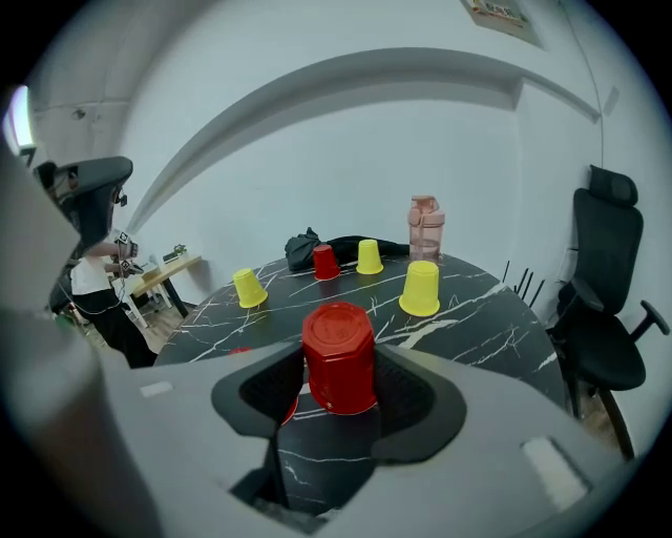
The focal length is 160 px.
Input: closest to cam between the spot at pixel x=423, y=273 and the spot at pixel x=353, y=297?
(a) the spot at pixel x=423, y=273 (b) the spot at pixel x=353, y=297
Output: (a) the spot at pixel x=423, y=273
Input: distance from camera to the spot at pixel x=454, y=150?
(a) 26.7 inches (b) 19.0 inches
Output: (b) 19.0 inches
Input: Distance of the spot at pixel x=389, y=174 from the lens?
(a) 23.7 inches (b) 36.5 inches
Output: (a) 23.7 inches
